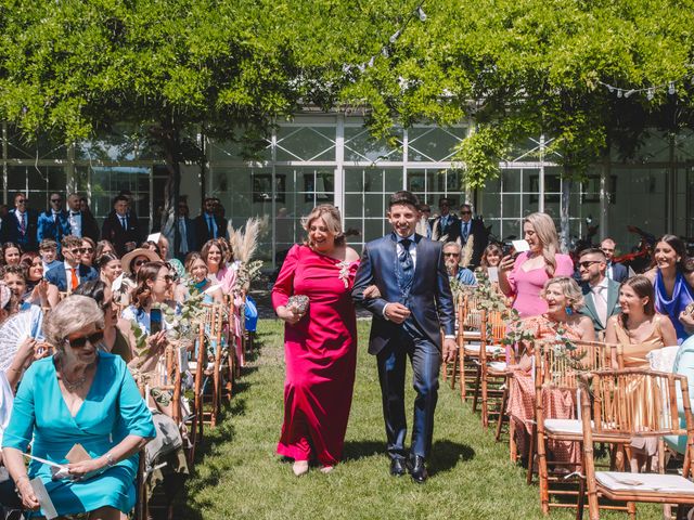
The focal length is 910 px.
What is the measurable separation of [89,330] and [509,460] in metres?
3.89

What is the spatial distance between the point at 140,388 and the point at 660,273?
5.19 meters

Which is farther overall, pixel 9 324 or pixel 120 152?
pixel 120 152

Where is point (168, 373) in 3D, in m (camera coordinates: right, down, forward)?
(-1.16, 0.74, 5.94)

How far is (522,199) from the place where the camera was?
20.2 m

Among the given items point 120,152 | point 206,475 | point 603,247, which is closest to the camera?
point 206,475

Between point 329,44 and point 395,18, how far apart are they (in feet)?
5.62

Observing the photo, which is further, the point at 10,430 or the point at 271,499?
the point at 271,499

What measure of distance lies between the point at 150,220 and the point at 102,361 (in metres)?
15.8

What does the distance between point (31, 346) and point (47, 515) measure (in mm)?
1406

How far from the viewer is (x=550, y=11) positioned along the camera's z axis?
1546cm

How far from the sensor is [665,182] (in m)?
21.3

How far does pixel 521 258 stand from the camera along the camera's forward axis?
7.57 m

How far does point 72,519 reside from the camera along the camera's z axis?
170 inches

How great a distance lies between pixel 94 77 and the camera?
14.5m

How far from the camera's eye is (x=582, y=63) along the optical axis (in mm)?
15156

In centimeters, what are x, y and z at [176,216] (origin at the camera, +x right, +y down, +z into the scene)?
(-318, -82, 1692)

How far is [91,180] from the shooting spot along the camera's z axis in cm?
1975

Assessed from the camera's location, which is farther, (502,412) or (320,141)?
(320,141)

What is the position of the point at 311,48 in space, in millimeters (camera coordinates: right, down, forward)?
(-592, -3563, 15289)

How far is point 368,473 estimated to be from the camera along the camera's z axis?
6.60m

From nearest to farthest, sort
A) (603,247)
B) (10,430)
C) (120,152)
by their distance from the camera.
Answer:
(10,430), (603,247), (120,152)

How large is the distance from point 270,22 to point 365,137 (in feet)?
17.3
